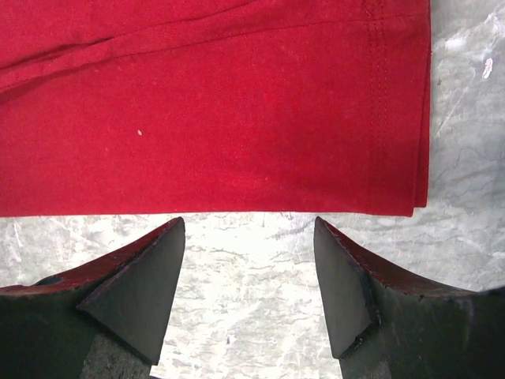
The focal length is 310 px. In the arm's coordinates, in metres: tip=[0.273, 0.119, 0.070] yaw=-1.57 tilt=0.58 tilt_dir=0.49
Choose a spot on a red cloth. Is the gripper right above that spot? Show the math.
Red cloth: pixel (188, 106)
Going straight down, the gripper lands at: (278, 185)
Gap right in the image: about -0.059 m
Gap up in the image: about 0.049 m
Image right, in the arm's axes = (cos(yaw), sin(yaw)) = (cos(-1.57), sin(-1.57)) = (0.001, -1.000)
Image up, in the arm's axes = (-sin(yaw), cos(yaw)) = (1.000, 0.001)
Move = gap right * image right + gap up * image up = -0.059 * (0.001, -1.000) + 0.049 * (1.000, 0.001) = (0.049, 0.059) m
New position = tip + move = (0.273, 0.119) + (0.049, 0.059) = (0.322, 0.178) m
Length of the move = sqrt(0.049^2 + 0.059^2) = 0.077 m
Lined up (within 0.02 m)? 0.077 >= 0.02, so no
